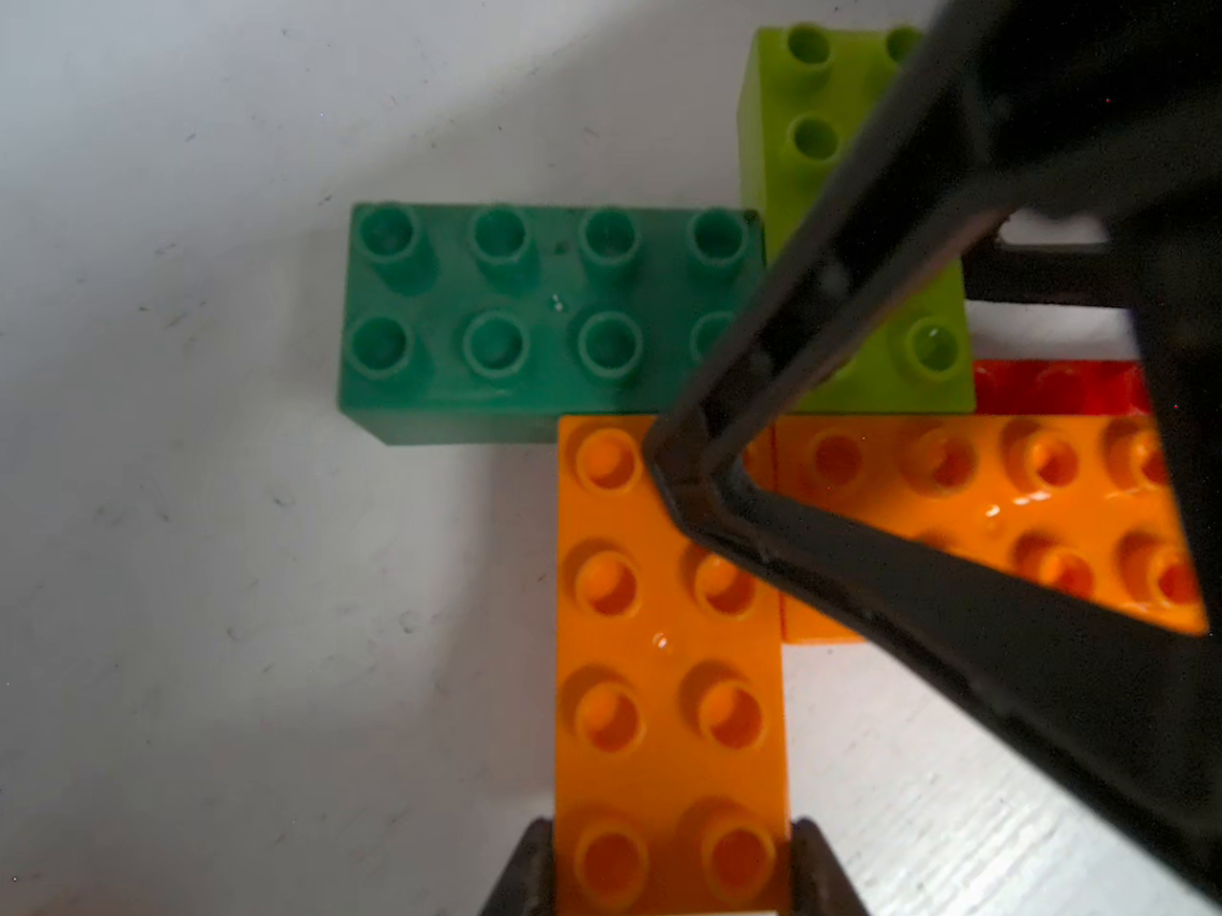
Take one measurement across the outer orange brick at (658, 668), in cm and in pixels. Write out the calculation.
True size ≈ 3.1 cm
Opposite edges: (557, 668), (780, 668)
Size in the image = 780 − 557 = 223 px
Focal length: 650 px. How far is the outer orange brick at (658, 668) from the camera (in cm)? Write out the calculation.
Depth = focal length × true size ÷ size in the image = 650 × 3.1 ÷ 223 = 9.0 cm
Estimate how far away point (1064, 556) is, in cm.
9.4
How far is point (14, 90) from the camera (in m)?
0.138
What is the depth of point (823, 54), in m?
0.108
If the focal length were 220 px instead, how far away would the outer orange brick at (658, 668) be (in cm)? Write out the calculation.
Depth = focal length × true size ÷ size in the image = 220 × 3.1 ÷ 223 = 3.1 cm
